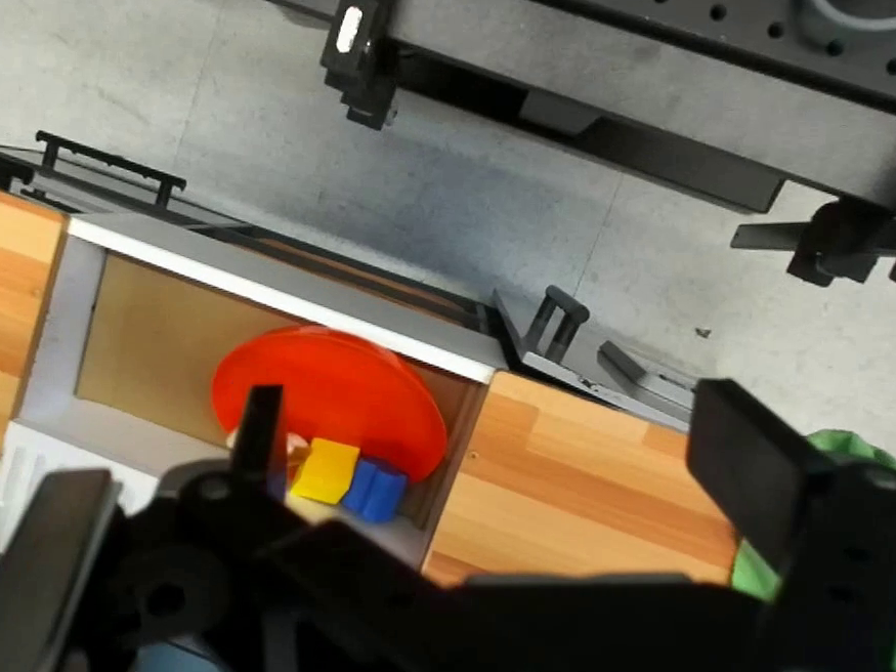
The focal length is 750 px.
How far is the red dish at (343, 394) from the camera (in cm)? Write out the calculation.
Actual size ≈ 18.3 cm
Edges: (218, 364), (446, 425)
Size in pixels = √((446 - 218)² + (425 - 364)²) = 236 px
Depth = focal length × actual size / size in pixels = 750 × 18.3 / 236 = 58.2 cm
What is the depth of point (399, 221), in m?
1.158
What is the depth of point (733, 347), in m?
1.108
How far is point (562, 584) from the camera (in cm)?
9.6
